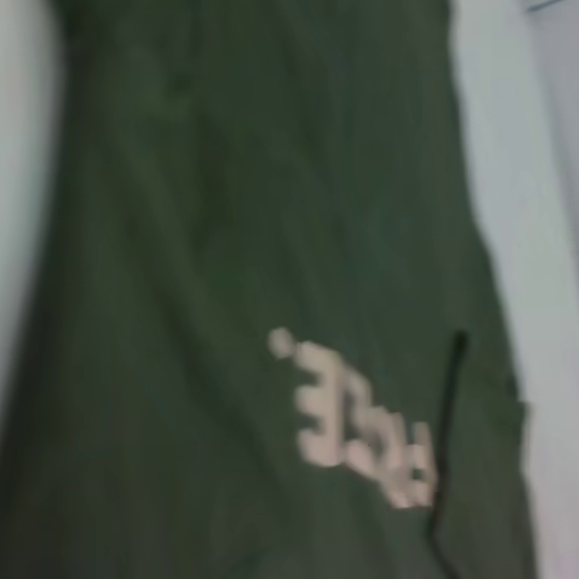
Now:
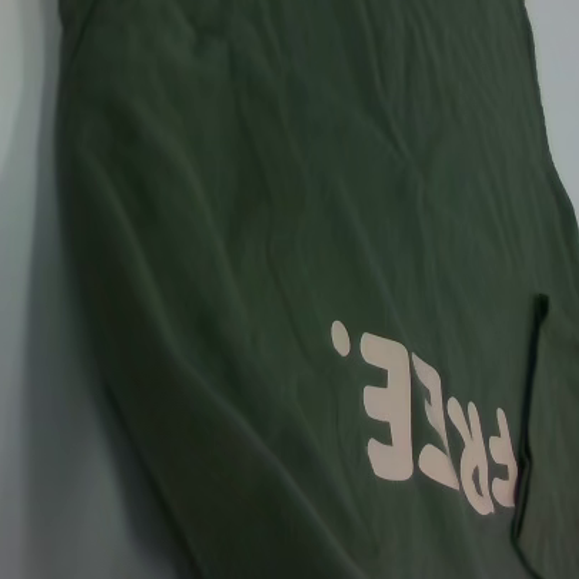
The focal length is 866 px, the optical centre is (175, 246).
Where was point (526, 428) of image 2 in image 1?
[445, 442]
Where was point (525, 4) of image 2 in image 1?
[457, 76]
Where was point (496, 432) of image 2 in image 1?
[419, 441]
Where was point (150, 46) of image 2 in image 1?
[134, 90]
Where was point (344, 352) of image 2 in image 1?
[285, 355]
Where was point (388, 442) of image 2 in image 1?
[319, 434]
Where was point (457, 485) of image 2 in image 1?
[378, 479]
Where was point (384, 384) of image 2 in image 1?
[320, 385]
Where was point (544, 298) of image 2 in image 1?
[463, 335]
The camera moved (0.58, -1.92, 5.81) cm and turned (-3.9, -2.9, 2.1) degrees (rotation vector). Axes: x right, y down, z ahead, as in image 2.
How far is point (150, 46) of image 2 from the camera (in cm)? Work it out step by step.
Match in image 1: (134, 90)
Lens distortion: small
Corrected for the turn = (134, 90) rotated by (3.9, 2.9, -2.1) degrees = (171, 29)
Shift in x = 171 - 150 = 21 px
Pixels from centre = 171 - 175 = -4 px
Depth = (focal length * move right - pixels from centre * move ahead) / shift = (866 * 0.58 - (-4) * 5.81) / 21 = (502.28 - (-23.24)) / 21 = 525.52 / 21 = 25.0 cm
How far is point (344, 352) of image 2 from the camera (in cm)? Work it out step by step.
Match in image 1: (285, 355)
Lens distortion: small
Corrected for the turn = (285, 355) rotated by (3.9, 2.9, -2.1) degrees = (332, 291)
Shift in y = 291 - 352 = -61 px
Pixels from centre = 291 - 246 = 45 px
Depth = (focal length * move down - pixels from centre * move ahead) / shift = (866 * (-1.92) - 45 * 5.81) / (-61) = (-1662.72 - 261.45) / (-61) = -1924.17 / (-61) = 31.5 cm
